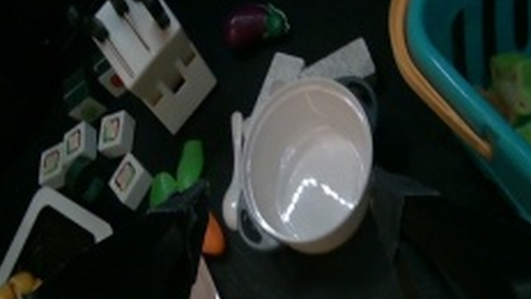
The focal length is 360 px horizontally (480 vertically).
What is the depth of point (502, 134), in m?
0.189
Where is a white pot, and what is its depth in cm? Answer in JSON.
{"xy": [311, 166], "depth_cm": 36.5}
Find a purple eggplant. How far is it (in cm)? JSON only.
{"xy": [256, 21], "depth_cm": 42.9}
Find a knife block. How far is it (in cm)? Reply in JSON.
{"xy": [157, 58], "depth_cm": 36.0}
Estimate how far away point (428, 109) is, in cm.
34.6
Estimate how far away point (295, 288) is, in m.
0.338
